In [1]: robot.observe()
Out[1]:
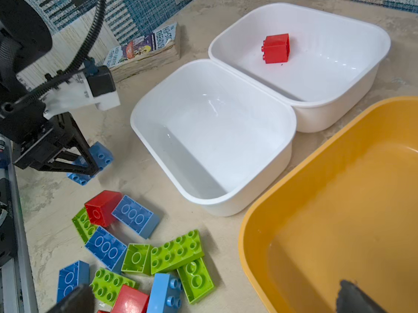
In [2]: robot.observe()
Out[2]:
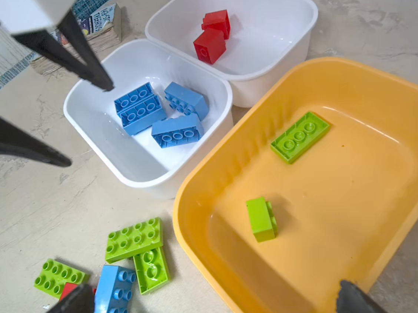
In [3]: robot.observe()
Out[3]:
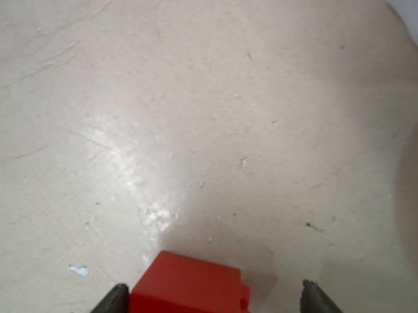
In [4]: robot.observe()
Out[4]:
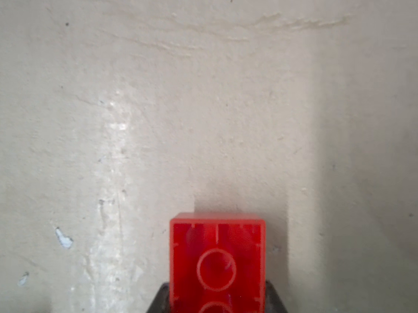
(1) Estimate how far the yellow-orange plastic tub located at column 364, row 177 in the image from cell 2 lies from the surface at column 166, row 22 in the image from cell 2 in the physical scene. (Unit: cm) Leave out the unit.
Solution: 37.3
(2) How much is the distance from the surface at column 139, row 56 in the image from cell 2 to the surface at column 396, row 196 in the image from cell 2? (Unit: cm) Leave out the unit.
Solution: 39.3
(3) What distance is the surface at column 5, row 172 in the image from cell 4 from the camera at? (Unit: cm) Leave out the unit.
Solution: 11.8
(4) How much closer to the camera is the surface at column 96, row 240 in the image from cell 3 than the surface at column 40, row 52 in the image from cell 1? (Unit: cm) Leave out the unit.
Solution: 13.1
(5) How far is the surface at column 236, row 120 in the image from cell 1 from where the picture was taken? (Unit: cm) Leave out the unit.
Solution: 40.1
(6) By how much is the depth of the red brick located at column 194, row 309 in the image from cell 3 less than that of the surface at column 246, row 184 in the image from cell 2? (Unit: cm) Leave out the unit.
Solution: 21.0
